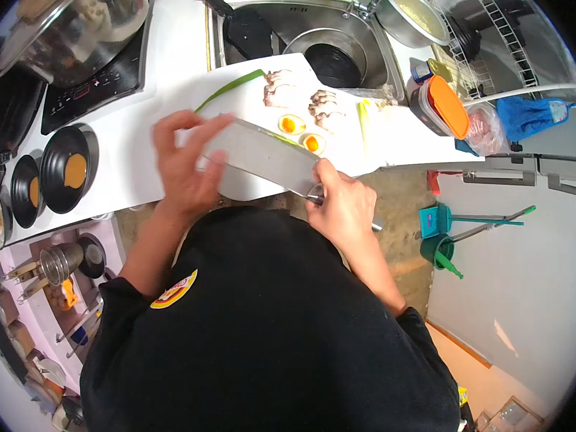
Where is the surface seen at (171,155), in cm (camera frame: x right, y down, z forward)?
(-10.7, -5.6, 17.8)

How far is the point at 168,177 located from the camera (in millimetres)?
190

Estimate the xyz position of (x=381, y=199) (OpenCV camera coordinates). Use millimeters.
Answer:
(679, -123, 1506)

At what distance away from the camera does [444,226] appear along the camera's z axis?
1447mm

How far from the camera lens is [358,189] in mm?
258

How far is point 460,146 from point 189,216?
28.93 inches

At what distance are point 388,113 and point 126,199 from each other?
58.7 cm

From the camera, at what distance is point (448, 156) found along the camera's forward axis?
1.653 ft

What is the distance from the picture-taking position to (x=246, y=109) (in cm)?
36.0

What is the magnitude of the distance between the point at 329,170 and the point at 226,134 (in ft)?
0.475

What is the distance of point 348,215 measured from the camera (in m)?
0.259

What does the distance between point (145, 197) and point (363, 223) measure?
366 mm

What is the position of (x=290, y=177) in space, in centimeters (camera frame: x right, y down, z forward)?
(0.3, -5.2, 29.6)

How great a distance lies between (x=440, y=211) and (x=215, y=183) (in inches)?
70.95

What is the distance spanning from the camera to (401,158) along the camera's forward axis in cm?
46.4

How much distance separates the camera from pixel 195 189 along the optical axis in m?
0.199

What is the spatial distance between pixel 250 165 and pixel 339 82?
41.1 cm

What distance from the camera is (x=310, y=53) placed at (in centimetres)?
48.0
